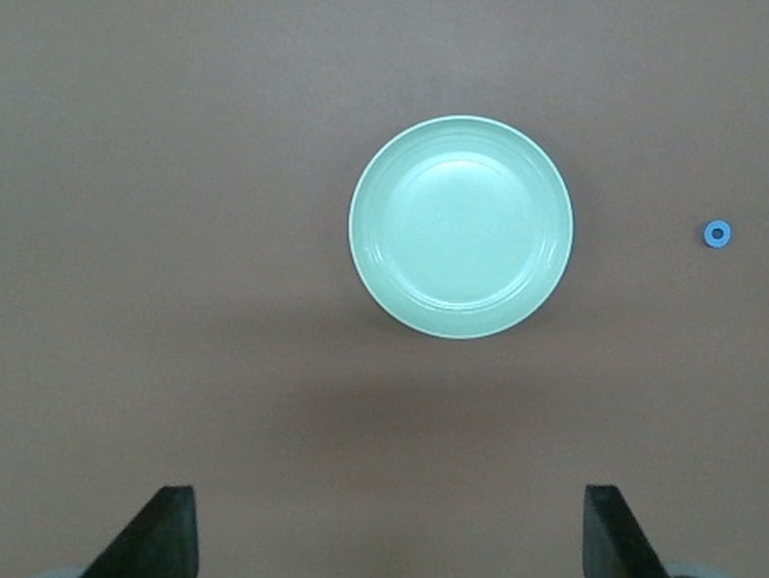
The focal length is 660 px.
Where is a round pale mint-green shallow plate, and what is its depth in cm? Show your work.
Position in the image: (459, 209)
Endpoints: (349, 227), (571, 227)
Span in pixels = 571 - 349 = 222 px
Actual span ≈ 19.6 cm
Distance from the camera = focal length × actual span / span in pixels = 660 × 19.6 / 222 = 58.3 cm
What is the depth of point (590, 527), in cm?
14.6
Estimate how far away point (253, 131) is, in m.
0.587
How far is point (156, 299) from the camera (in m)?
0.607
